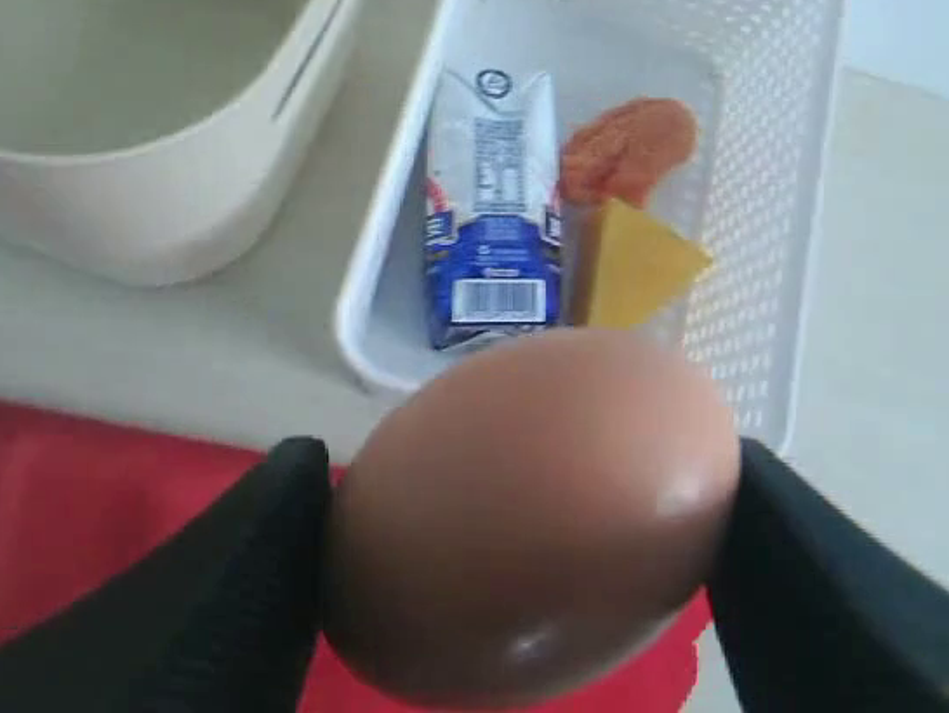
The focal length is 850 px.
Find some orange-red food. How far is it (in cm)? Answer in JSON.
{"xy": [626, 146], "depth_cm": 35.6}
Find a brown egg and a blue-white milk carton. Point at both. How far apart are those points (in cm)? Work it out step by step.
Brown egg: at (534, 513), depth ≈ 9.1 cm
Blue-white milk carton: at (492, 211), depth ≈ 30.9 cm
Gap across the image ≈ 4.6 cm
Depth gap = 30.9 - 9.1 = 21.8 cm
Distance = sqrt(gap across the image^2 + depth gap^2) = sqrt(4.6^2 + 21.8^2) = 22.3 cm
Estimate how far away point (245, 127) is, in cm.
23.2
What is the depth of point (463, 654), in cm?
9.3
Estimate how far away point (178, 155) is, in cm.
21.5
